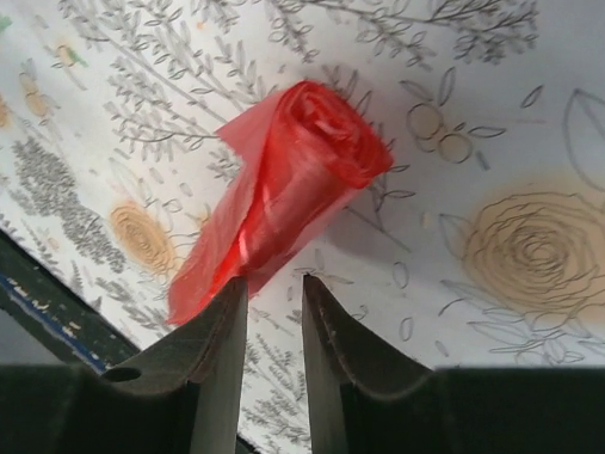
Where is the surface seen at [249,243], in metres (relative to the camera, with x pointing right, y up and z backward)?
(-0.016, -0.005, -0.139)

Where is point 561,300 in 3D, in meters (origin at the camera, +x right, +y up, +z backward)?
(0.072, -0.020, -0.133)

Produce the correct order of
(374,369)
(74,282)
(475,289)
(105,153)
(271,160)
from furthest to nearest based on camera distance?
(74,282), (105,153), (475,289), (271,160), (374,369)

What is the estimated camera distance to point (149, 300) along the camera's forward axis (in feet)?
0.841

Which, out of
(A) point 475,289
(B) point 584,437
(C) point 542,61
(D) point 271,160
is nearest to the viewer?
(B) point 584,437

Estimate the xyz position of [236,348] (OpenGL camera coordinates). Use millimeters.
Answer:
(-16, -30, -114)

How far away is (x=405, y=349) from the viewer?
0.176 m

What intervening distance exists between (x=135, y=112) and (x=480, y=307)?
140mm

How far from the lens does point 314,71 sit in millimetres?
130

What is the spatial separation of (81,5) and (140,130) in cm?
4.7

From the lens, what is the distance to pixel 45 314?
371 mm

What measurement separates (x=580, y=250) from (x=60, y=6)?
185 millimetres

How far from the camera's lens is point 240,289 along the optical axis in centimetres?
13.2

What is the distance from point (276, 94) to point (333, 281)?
0.073 meters

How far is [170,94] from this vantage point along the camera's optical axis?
0.530 ft

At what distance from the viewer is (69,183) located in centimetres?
22.9

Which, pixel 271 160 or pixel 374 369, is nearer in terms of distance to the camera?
pixel 374 369

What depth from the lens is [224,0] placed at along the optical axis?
13.1 cm

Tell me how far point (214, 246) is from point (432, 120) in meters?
0.080

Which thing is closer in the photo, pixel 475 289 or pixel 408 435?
pixel 408 435

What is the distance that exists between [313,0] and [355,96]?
27 mm

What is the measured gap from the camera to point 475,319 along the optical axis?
0.152m

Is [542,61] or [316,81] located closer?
[542,61]
